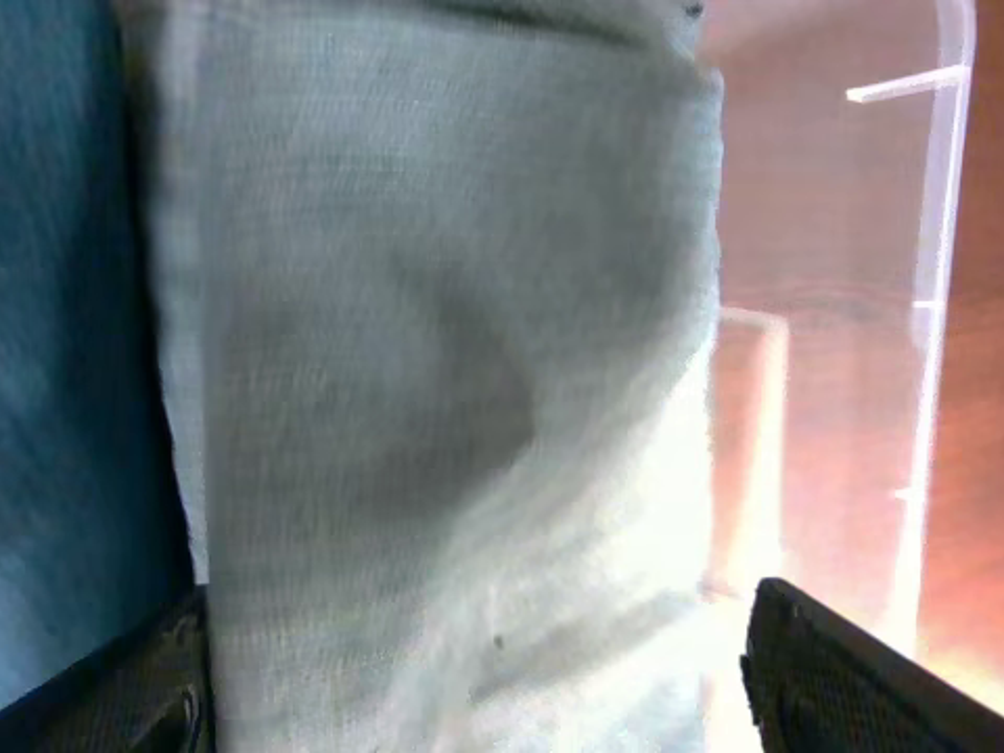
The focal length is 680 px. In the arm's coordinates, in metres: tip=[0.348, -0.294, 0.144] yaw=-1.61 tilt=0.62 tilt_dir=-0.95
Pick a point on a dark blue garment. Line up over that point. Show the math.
Dark blue garment: pixel (7, 546)
Spot straight below the gripper: (271, 438)
Error right in the picture ≈ -0.061 m
Error up in the picture ≈ 0.005 m, ignoring height (the point only appears below the landing spot because of the viewpoint)
Picture right, in the arm's axes = (cos(yaw), sin(yaw)) = (cos(-1.61), sin(-1.61)) = (-0.039, -0.999)
Picture up, in the arm's axes = (-sin(yaw), cos(yaw)) = (0.999, -0.039)
Move = error right * picture right + error up * picture up = -0.061 * (-0.039, -0.999) + 0.005 * (0.999, -0.039) = (0.007, 0.061) m
Target = tip + move = (0.348, -0.294) + (0.007, 0.061) = (0.355, -0.233) m
Length of the move = sqrt(0.007^2 + 0.061^2) = 0.061 m
Lined up before the move (within 0.02 m)? 0.061 >= 0.02, so no
